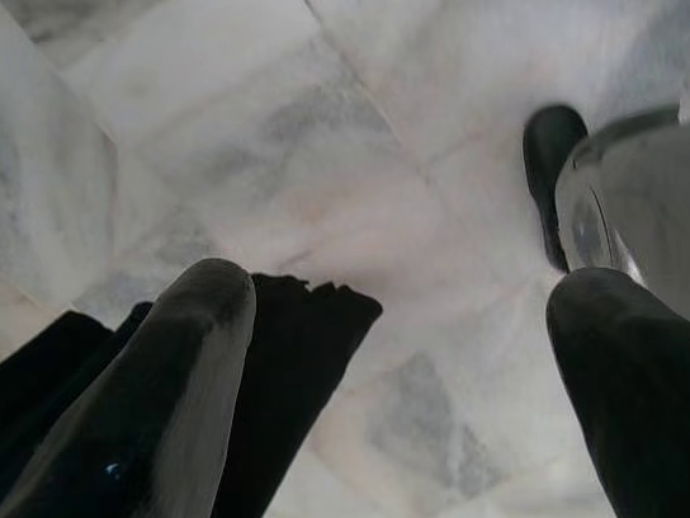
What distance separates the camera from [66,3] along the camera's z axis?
22.61 inches

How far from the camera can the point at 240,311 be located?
0.092 meters

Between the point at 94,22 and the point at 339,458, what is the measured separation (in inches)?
24.73

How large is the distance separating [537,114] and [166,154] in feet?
1.379

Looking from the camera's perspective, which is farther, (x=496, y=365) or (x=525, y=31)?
(x=496, y=365)

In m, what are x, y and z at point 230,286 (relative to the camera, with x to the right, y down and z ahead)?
(-0.021, 0.005, 0.093)

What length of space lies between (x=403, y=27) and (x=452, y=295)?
0.302 m

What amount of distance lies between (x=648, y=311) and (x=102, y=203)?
26.80 inches

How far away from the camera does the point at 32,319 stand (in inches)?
29.50

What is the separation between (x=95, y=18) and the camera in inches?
22.57

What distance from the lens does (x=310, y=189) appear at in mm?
602

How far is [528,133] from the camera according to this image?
1.749 feet

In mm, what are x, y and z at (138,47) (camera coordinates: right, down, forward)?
(-227, -233, 576)

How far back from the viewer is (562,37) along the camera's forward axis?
0.500m

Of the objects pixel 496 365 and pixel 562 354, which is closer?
pixel 562 354

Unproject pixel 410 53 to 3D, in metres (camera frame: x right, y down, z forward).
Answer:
(0.068, -0.214, 0.535)

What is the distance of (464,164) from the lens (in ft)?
1.841

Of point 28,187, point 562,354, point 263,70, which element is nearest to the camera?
point 562,354

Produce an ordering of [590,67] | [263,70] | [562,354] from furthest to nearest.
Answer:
[263,70], [590,67], [562,354]

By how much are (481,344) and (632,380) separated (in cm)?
57.8

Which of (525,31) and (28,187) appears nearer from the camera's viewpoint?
(525,31)

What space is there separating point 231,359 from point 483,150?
0.514 m

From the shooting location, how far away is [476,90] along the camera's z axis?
534 millimetres
